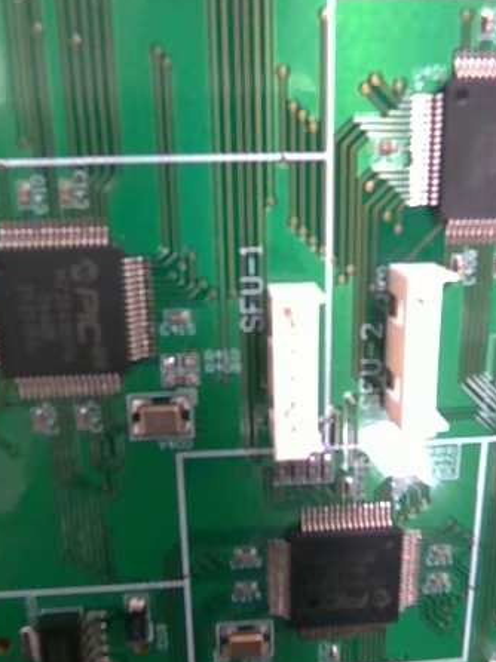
1. Give an estimate of the distance between the surface at (269, 253) and the surface at (213, 334). (Unit: cm)
0.8 centimetres
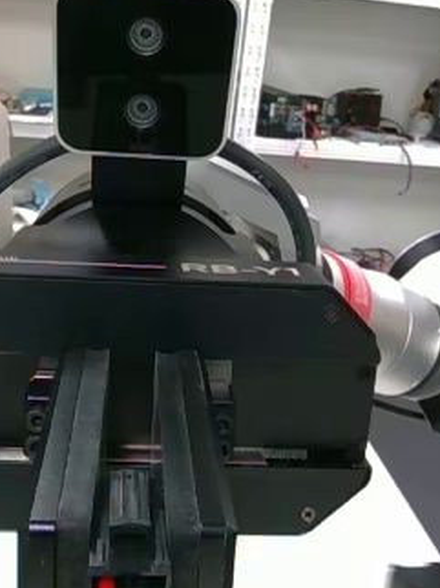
2. Give an estimate of the distance between the surface at (327, 19) and the surface at (320, 552).
A. 157.7 centimetres
B. 258.9 centimetres
B
